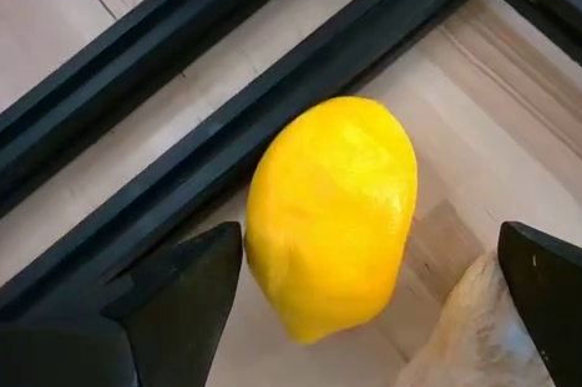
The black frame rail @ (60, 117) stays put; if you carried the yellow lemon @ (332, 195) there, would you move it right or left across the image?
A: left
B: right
A
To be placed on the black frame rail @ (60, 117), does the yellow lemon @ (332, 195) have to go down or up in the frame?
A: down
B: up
B
